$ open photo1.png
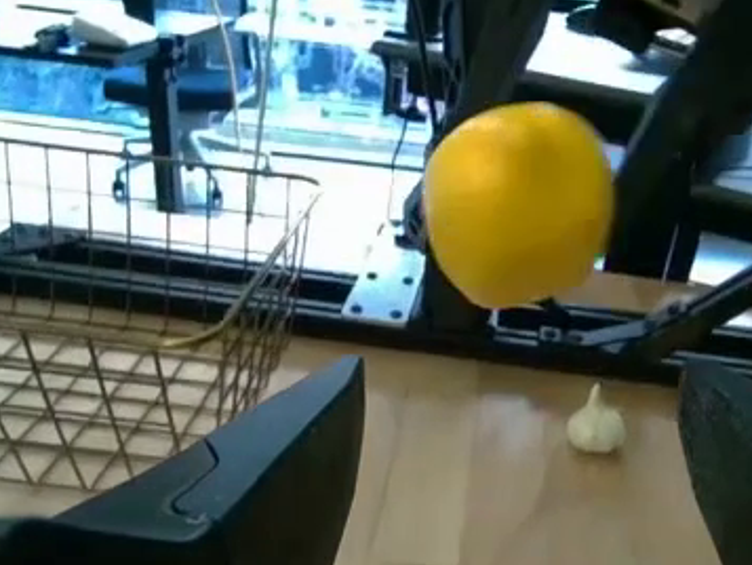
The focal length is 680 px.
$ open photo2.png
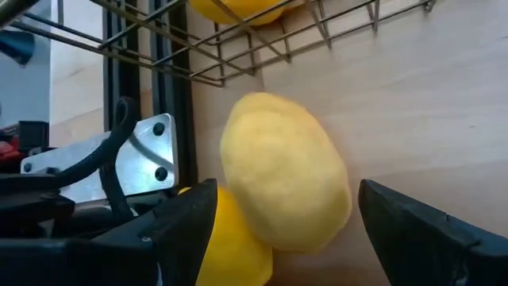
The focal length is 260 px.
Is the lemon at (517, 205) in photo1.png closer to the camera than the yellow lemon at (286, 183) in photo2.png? No.
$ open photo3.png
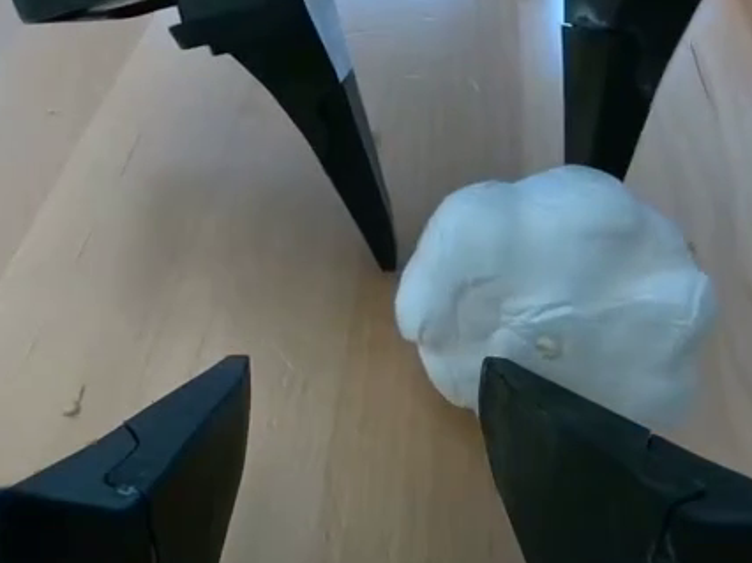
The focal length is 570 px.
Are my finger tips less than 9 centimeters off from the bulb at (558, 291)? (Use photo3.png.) Yes.
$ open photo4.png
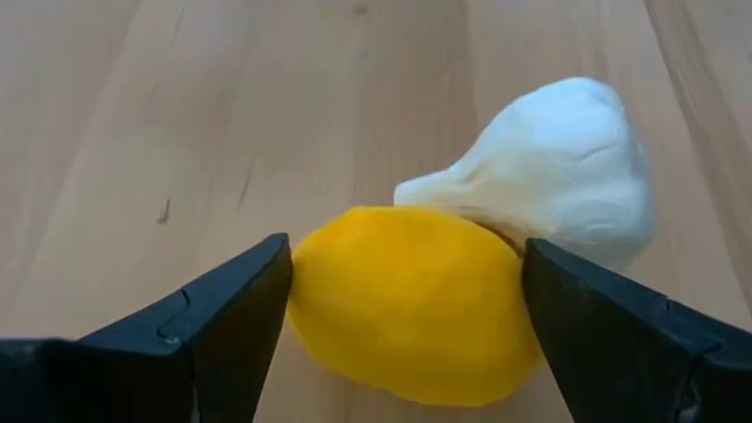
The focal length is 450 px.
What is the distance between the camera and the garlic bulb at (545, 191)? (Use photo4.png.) About 11.2 centimeters.
